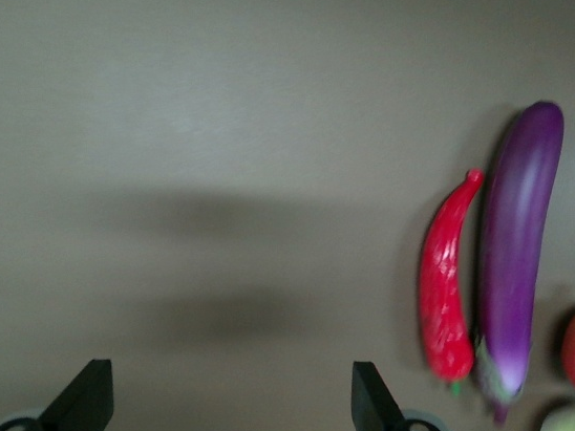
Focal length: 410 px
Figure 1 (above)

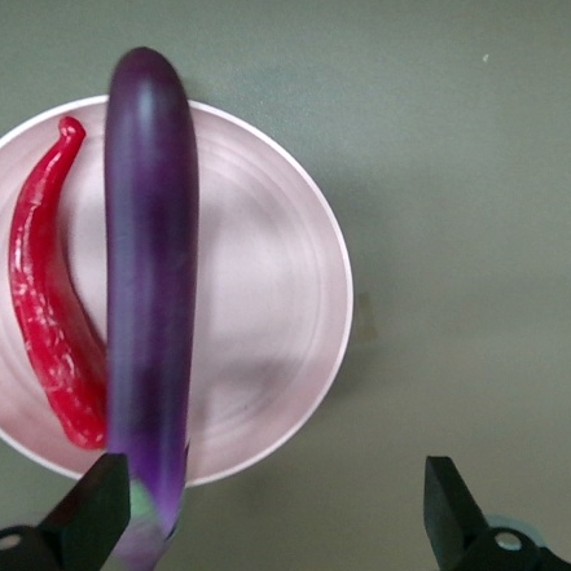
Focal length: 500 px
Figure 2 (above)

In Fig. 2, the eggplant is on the left.
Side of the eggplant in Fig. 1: right.
